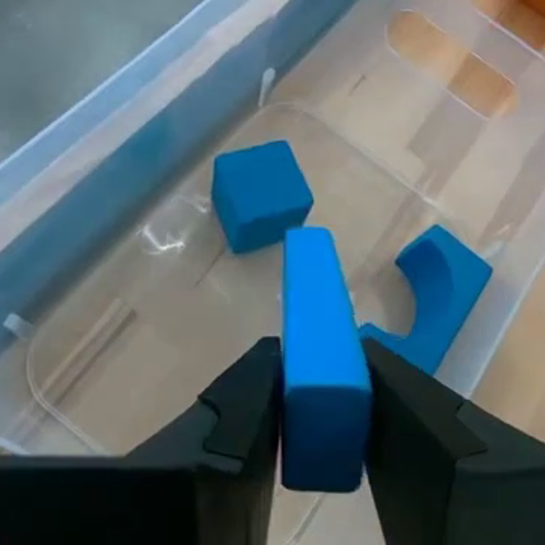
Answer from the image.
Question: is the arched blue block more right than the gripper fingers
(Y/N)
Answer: Y

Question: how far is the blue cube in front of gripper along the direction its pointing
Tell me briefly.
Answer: 81 millimeters along the approach axis.

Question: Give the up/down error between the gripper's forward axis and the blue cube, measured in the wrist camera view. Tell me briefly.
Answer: 23 millimeters up relative to the gripper axis.

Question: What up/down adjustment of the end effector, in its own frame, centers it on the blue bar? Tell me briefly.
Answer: 12 millimeters up in the tool frame.

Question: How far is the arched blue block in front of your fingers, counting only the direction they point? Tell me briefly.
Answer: Estimated 84 millimeters.

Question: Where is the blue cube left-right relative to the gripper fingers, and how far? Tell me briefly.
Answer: That's 16 millimeters to the left.

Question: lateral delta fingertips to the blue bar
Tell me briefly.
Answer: Approximately 3 millimeters to the left.

